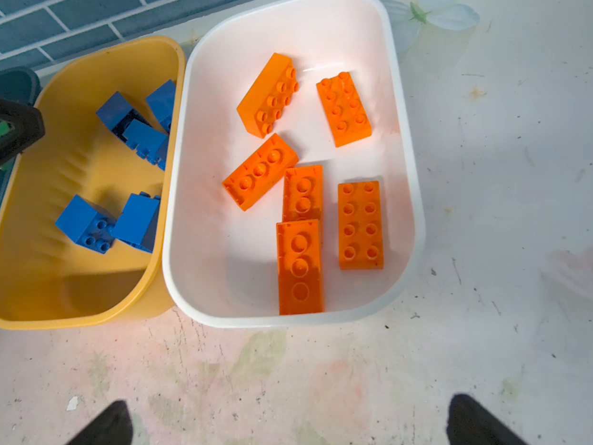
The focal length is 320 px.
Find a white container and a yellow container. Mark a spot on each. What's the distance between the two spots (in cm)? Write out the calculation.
White container: at (327, 29), depth ≈ 28.2 cm
Yellow container: at (51, 285), depth ≈ 30.0 cm
Offset across the image ≈ 33.2 cm
Depth offset = 30.0 - 28.2 = 1.8 cm
Total distance = √(offset across the image² + depth offset²) = √(33.2² + 1.8²) = 33.2 cm
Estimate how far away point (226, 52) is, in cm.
29.3
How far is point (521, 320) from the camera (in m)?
0.21
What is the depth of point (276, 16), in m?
0.28
